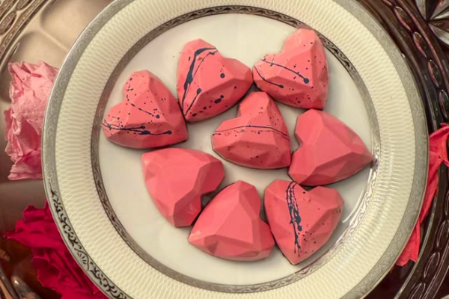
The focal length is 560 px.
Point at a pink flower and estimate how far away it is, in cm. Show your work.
Pixel: (27, 116)
Edges: (21, 179), (33, 65)
Size in the image = sqrt((33 - 21)^2 + (179 - 65)^2) = 115 px
Physical size ≈ 7.5 cm
Depth = focal length * physical size / size in the image = 560 * 7.5 / 115 = 36.5 cm
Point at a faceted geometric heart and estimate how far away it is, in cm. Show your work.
Pixel: (233, 226)
Edges: (225, 187), (242, 260)
Size in the image = sqrt((242 - 225)^2 + (260 - 187)^2) = 75 px
Physical size ≈ 4.5 cm
Depth = focal length * physical size / size in the image = 560 * 4.5 / 75 = 33.6 cm
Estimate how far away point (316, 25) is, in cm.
35.8
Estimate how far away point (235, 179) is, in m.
0.356
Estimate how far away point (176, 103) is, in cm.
34.7
